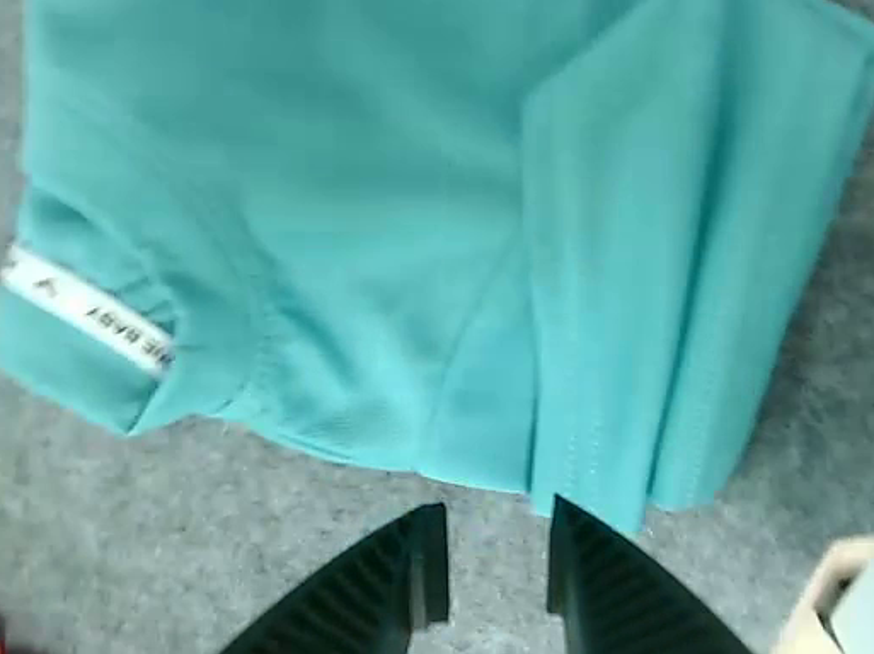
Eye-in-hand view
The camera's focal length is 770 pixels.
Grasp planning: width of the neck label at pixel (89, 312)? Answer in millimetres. Maybe 11 mm.
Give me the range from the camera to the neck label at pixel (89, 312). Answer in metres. The neck label at pixel (89, 312) sits about 0.18 m away.
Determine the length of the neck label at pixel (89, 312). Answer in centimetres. Around 4 cm long.
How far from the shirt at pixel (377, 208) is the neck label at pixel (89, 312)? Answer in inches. About 3 in.
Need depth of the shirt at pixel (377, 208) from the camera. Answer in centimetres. The camera is 19 cm from the shirt at pixel (377, 208).
